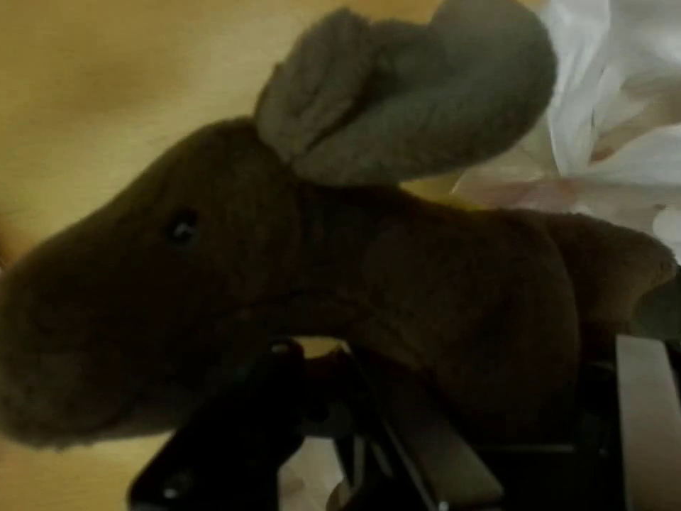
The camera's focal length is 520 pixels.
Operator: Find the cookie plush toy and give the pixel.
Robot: No cookie plush toy in view, so I can't say.
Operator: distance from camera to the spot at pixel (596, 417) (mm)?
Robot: approx. 96 mm
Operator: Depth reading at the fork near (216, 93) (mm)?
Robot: I can't answer that: there isn't a fork in the photo.
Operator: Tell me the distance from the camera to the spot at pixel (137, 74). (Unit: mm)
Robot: approx. 388 mm
